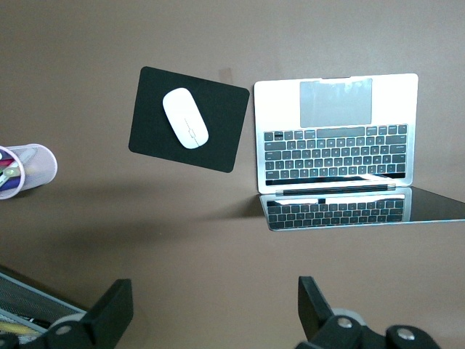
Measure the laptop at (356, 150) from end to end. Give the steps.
Actual size ≈ 30.1 cm
Edge pixels: (257, 156), (413, 148)
Size in the image = √((413 − 257)² + (156 − 148)²) = 156 px
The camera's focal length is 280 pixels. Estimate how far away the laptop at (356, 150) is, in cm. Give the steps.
Distance = focal length × actual size ÷ size in the image = 280 × 30.1 ÷ 156 = 54.0 cm
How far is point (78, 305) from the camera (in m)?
0.60
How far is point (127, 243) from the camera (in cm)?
57.5
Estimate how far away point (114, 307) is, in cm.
12.8
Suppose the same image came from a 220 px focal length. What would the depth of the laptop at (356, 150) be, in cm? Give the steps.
Distance = focal length × actual size ÷ size in the image = 220 × 30.1 ÷ 156 = 42.4 cm
